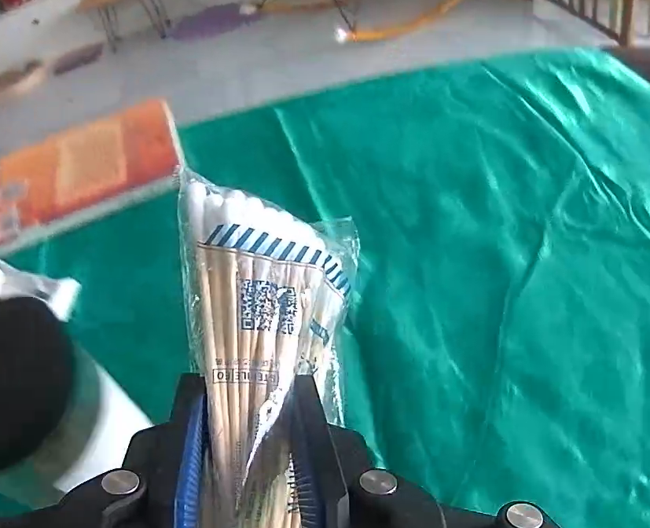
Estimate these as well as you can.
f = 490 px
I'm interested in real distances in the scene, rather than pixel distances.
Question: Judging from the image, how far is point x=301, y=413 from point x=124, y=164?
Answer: approx 388mm

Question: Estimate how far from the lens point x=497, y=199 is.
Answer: Maybe 364mm.

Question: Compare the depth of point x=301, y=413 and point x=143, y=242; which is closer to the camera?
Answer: Point x=301, y=413 is closest.

